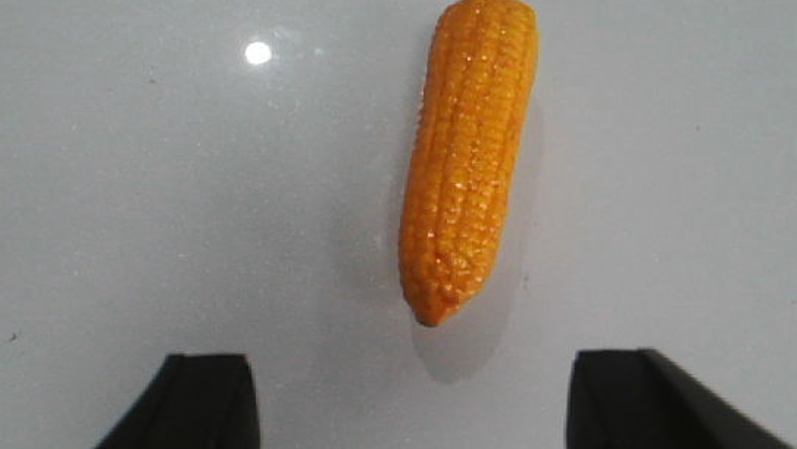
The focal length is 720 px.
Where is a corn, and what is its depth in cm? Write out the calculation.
Pixel: (483, 55)
Edges: (413, 150), (512, 168)
Apparent size = √((512 - 413)² + (168 - 150)²) = 101 px
Real size ≈ 3.8 cm
Distance = focal length × real size / apparent size = 720 × 3.8 / 101 = 27.1 cm
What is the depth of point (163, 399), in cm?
9.7
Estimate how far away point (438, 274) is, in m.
0.263
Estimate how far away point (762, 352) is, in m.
0.289
